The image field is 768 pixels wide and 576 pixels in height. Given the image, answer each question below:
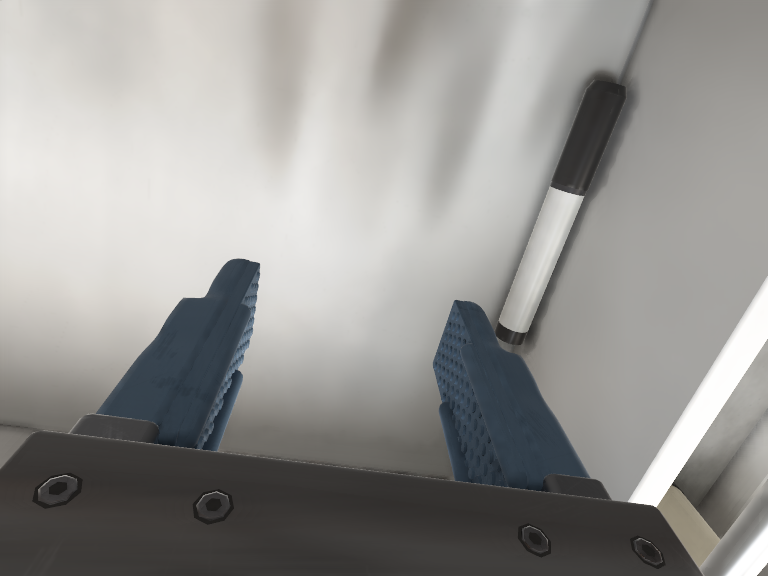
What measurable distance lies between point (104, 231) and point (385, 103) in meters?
0.153

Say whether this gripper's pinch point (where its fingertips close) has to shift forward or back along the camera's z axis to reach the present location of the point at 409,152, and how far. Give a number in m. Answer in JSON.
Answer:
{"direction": "forward", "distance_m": 0.063}

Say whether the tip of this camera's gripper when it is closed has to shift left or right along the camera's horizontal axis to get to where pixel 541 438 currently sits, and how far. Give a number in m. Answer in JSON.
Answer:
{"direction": "right", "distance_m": 0.045}

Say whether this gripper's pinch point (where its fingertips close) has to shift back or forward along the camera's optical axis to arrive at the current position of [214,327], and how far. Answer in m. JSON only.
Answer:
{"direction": "back", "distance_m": 0.048}

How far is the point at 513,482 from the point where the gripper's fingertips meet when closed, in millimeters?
80

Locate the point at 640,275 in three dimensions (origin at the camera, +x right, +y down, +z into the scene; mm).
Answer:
(100, -5, 173)

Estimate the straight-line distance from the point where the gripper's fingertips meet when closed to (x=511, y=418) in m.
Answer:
0.069

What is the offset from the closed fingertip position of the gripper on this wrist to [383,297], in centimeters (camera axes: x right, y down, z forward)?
(1.1, -0.5, 9.5)

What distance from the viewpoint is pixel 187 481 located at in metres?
0.057

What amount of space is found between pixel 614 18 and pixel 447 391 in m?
0.183

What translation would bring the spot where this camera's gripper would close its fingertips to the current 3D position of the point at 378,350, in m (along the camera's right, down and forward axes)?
(0.008, 0.027, 0.109)

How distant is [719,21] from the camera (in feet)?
0.516

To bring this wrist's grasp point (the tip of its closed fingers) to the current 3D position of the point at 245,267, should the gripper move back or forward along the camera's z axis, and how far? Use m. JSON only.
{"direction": "back", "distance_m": 0.018}

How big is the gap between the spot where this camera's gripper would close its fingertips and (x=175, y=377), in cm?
7.3

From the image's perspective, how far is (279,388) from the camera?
10.57 inches

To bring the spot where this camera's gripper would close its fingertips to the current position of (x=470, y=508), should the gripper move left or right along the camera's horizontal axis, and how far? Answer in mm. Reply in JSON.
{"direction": "right", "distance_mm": 23}

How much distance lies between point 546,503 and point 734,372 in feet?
0.355

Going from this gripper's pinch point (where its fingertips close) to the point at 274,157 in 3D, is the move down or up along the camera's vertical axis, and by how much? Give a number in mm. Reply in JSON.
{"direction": "up", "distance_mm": 73}

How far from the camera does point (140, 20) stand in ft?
0.613

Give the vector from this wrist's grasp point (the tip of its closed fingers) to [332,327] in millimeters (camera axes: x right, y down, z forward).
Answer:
(-19, 13, 101)
